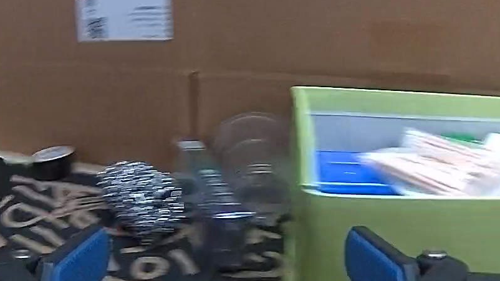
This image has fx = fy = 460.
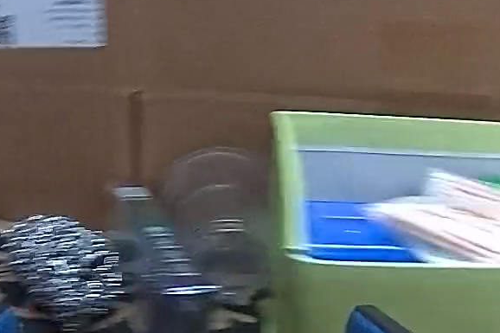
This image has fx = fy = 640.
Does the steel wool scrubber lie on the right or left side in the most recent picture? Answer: Left.
